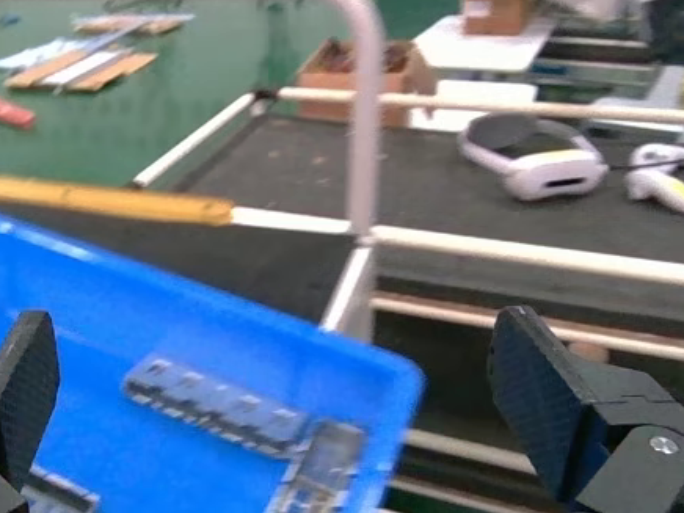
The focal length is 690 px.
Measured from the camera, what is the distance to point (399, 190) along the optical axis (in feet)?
4.237

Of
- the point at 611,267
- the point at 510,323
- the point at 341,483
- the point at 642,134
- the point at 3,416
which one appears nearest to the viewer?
the point at 3,416

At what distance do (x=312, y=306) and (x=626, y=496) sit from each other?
1.552 feet

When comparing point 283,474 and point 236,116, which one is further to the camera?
point 236,116

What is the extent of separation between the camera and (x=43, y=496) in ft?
1.089

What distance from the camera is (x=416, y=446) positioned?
1.247 m

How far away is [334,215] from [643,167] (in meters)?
0.553

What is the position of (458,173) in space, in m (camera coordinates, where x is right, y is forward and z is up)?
(0.216, 1.375, 0.158)

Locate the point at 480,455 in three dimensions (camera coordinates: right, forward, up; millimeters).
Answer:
(233, 1204, -343)

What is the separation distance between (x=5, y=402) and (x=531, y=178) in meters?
1.205

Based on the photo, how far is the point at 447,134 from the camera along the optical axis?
1575 mm

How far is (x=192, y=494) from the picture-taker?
369 mm

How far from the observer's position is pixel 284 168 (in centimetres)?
138.6

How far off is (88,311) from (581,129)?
1315mm

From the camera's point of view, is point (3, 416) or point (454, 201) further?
point (454, 201)

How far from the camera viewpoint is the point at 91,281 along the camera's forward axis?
0.437 metres

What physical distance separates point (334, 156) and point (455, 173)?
255 mm

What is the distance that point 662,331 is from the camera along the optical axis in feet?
3.211

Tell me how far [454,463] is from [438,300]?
359 millimetres

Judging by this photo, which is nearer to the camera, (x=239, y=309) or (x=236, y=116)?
(x=239, y=309)

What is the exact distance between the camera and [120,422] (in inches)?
15.79

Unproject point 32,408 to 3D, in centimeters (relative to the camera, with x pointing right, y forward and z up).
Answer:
(-6.2, 12.8, -3.1)

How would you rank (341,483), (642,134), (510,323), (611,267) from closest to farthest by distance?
(510,323) → (341,483) → (611,267) → (642,134)
